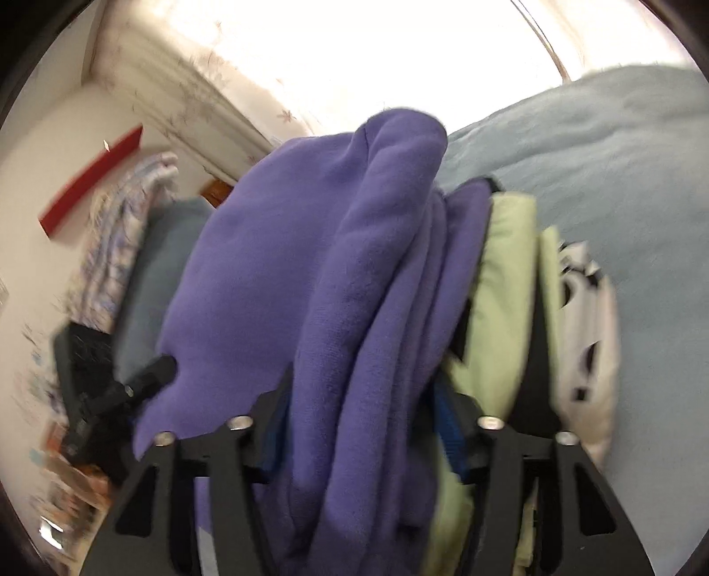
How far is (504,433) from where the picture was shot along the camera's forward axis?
6.5 centimetres

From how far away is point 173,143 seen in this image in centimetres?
82.4

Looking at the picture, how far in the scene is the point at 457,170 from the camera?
1.072ft

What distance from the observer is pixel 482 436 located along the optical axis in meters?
0.07

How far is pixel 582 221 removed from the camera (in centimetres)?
15.7

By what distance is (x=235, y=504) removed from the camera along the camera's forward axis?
0.04 meters

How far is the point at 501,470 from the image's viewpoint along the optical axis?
5.2 centimetres
